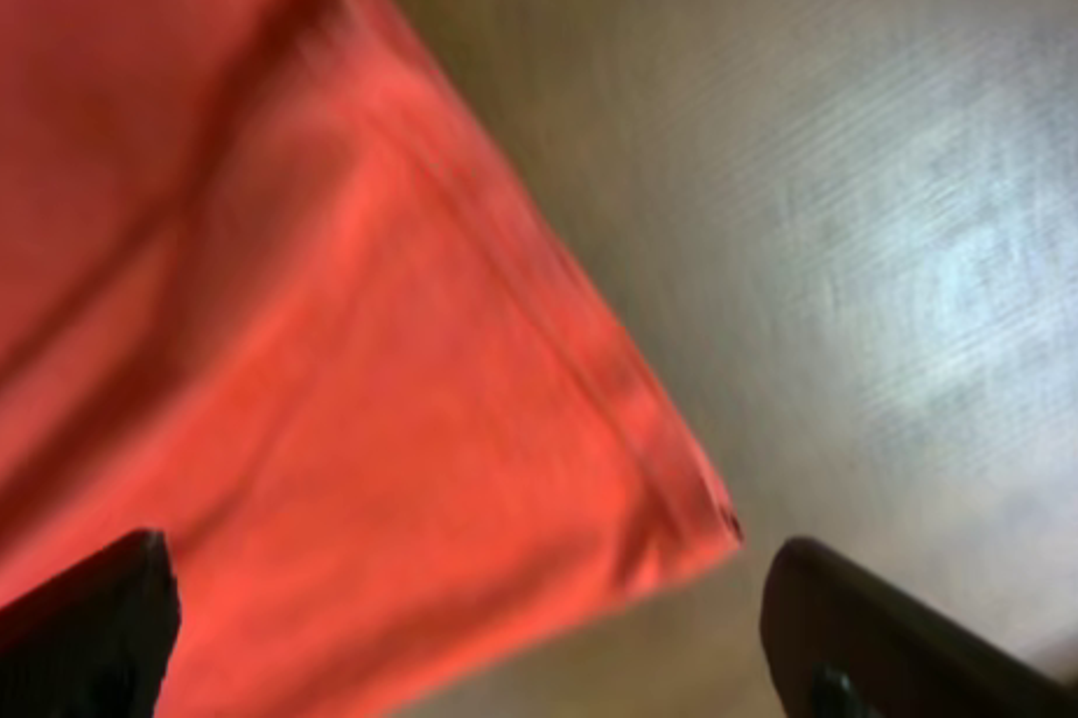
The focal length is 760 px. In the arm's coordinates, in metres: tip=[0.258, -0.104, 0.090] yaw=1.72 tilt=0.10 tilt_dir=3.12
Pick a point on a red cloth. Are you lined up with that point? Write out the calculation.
Red cloth: at (157, 285)
Spot straight below the gripper: (464, 304)
Gap right in the image ≈ -0.075 m
Gap up in the image ≈ 0.004 m
Image right, in the arm's axes = (cos(yaw), sin(yaw)) = (cos(1.72), sin(1.72)) = (-0.149, 0.989)
Image up, in the arm's axes = (-sin(yaw), cos(yaw)) = (-0.989, -0.149)
Move = gap right · image right + gap up · image up = -0.075 · (-0.149, 0.989) + 0.004 · (-0.989, -0.149) = (0.007, -0.075) m
Goal = tip + move = (0.258, -0.104) + (0.007, -0.075) = (0.265, -0.179) m
Length of the move = √(0.007² + (-0.075)²) = 0.075 m
Lined up (within 0.02 m)? 0.075 ≥ 0.02, so no
